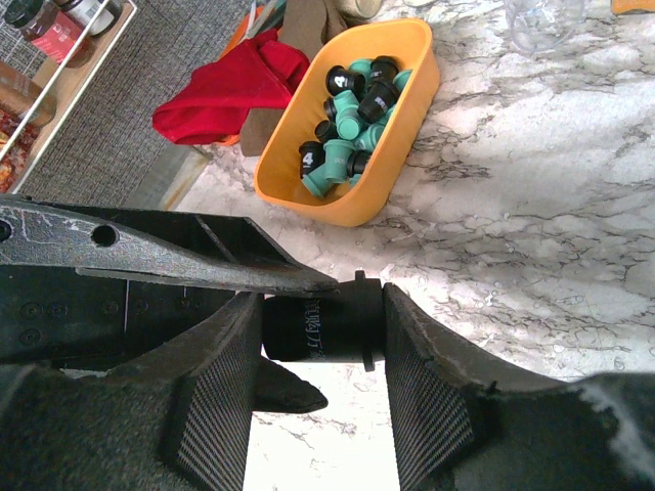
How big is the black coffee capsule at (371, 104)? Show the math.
Real size: about 4.6 cm
Endpoints: (360, 115), (392, 84)
Size in pixels = sqrt((392 - 360)^2 + (115 - 84)^2) = 45 px
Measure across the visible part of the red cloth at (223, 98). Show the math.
Real size: about 23.7 cm
Endpoints: (163, 135), (301, 52)
Size in pixels = sqrt((301 - 163)^2 + (135 - 52)^2) = 161 px
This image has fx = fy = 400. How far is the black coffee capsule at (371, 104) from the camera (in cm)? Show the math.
Distance from the camera = focal length * real size / size in pixels = 400 * 4.6 / 45 = 40.9 cm
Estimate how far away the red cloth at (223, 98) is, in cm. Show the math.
Distance from the camera = focal length * real size / size in pixels = 400 * 23.7 / 161 = 58.9 cm
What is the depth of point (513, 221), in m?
0.348
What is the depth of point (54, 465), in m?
0.042
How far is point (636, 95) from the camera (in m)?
0.340
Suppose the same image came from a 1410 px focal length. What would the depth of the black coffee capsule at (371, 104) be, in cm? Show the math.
Distance from the camera = focal length * real size / size in pixels = 1410 * 4.6 / 45 = 144.1 cm
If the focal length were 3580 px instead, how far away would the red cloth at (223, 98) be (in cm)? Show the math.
Distance from the camera = focal length * real size / size in pixels = 3580 * 23.7 / 161 = 527.0 cm
